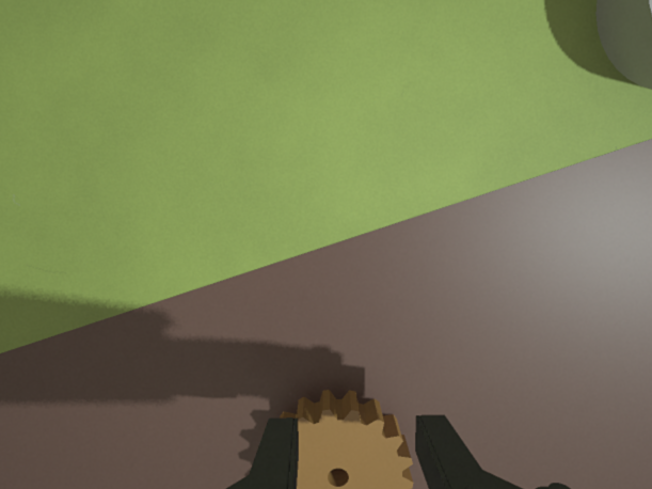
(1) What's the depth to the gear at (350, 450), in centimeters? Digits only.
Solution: 13.0
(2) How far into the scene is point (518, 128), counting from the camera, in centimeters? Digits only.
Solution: 12.3
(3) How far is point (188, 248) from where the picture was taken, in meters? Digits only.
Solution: 0.129
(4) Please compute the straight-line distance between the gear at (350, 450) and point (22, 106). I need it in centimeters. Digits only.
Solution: 14.3
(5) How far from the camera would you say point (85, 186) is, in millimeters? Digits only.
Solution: 125
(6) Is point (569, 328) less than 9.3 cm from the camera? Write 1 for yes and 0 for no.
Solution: 0
